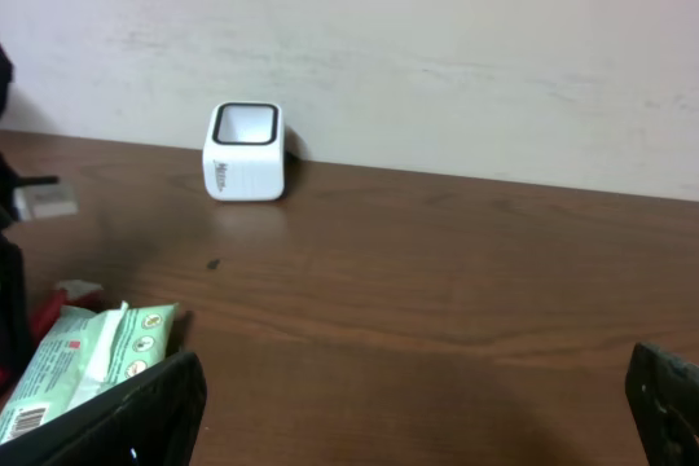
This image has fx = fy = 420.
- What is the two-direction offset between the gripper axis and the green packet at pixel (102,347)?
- left 195 millimetres, down 106 millimetres
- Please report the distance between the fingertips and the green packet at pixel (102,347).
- 261 millimetres
